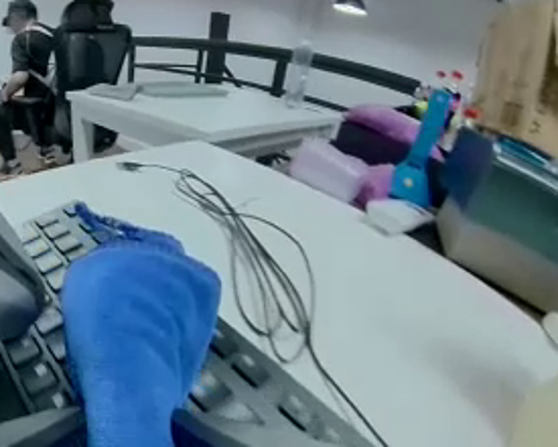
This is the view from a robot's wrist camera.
far object the dark keyboard at <19, 364> vs the spot at <400, 277>: The spot at <400, 277>
